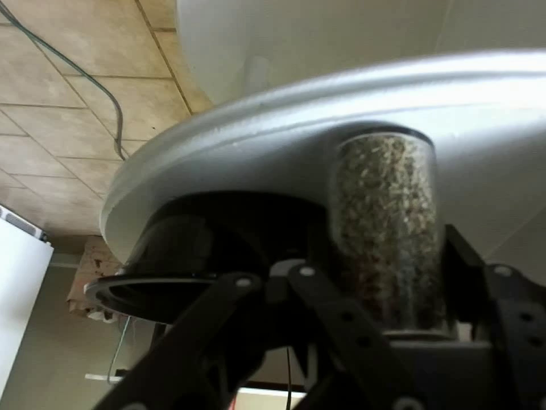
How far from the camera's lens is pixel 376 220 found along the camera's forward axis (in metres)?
0.142

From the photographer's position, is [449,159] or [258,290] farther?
[449,159]

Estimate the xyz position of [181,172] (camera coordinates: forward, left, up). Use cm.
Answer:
(20.5, 4.4, 1.6)

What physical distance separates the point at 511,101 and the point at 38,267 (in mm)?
2769

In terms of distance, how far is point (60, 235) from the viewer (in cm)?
262.5

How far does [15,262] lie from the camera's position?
2.310 m

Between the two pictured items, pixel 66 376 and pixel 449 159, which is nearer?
pixel 449 159

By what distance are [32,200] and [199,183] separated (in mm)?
2218

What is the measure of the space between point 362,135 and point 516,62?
57 mm

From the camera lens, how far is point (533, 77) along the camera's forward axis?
0.440 ft

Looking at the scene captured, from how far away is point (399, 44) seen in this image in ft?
1.519

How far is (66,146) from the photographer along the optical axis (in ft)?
5.068

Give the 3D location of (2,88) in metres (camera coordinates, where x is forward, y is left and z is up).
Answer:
(1.266, 0.777, 0.336)

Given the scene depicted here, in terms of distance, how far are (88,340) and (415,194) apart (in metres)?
2.811

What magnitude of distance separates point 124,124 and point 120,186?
3.965 ft

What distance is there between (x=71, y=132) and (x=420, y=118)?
59.30 inches

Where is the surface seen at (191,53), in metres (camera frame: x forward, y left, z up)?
(0.506, 0.096, 0.181)

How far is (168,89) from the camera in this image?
1.165 m

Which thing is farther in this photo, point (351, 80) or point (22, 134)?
point (22, 134)

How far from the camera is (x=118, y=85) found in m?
1.177

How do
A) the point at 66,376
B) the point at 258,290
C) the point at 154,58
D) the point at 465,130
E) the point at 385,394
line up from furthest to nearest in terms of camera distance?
1. the point at 66,376
2. the point at 154,58
3. the point at 465,130
4. the point at 258,290
5. the point at 385,394

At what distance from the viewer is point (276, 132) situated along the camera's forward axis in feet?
0.552

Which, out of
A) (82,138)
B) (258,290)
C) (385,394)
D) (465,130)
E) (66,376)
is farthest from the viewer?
(66,376)
